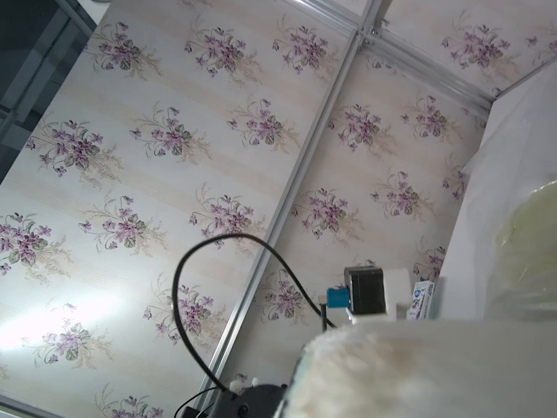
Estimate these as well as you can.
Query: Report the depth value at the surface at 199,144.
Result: approximately 67.0 cm
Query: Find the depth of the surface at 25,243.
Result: approximately 62.7 cm
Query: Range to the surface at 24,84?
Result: approximately 218.2 cm
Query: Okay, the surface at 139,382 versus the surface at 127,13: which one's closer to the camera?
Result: the surface at 139,382
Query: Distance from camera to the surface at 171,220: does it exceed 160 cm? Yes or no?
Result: no
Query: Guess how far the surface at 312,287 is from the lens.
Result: approximately 63.0 cm
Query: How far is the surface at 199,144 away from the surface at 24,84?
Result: approximately 228.7 cm
